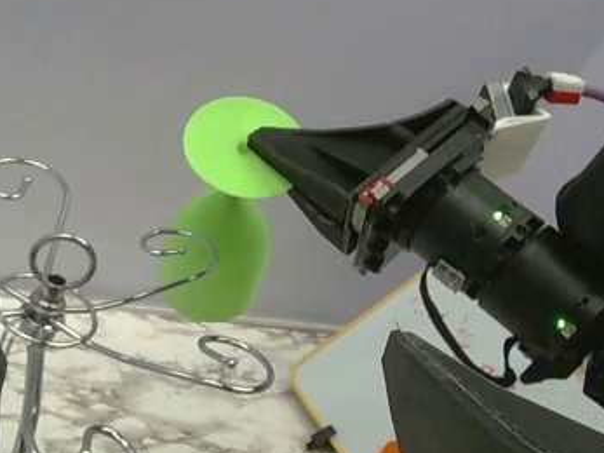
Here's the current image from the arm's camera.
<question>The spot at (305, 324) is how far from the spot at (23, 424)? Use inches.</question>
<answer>I get 29.4 inches.</answer>
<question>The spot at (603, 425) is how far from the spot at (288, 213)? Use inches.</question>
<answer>I get 17.6 inches.</answer>
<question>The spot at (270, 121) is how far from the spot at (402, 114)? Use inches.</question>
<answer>I get 19.7 inches.</answer>
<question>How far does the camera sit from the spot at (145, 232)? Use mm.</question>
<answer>The spot at (145, 232) sits about 844 millimetres away.</answer>
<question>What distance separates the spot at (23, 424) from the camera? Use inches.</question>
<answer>13.4 inches.</answer>
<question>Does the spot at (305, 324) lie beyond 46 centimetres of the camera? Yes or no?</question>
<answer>Yes.</answer>
